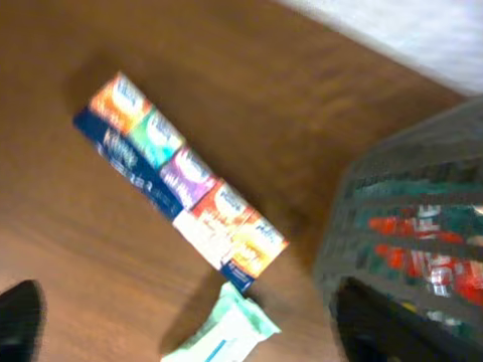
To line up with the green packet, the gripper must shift right.
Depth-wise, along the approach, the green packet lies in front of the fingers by 187 mm.
